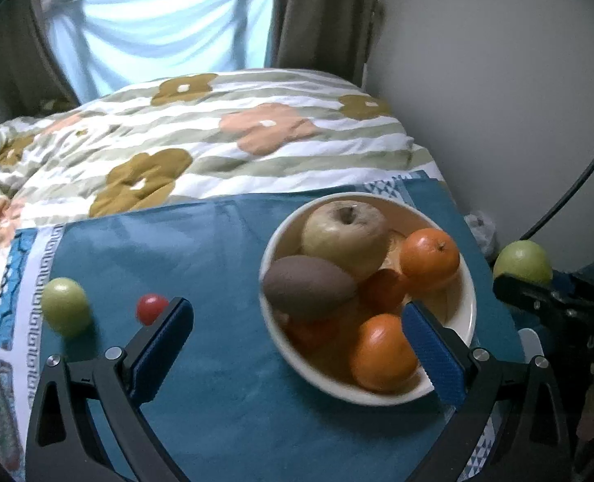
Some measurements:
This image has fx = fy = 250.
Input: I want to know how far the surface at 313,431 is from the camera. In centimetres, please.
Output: Looks like 15.2 centimetres.
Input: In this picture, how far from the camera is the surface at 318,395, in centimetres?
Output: 17.0 centimetres or so.
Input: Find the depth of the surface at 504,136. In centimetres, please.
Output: About 51.9 centimetres.
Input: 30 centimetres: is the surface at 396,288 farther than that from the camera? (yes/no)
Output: No.
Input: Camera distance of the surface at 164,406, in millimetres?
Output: The depth is 148 millimetres.
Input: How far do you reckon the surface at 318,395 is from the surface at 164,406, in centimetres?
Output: Around 12.4 centimetres.
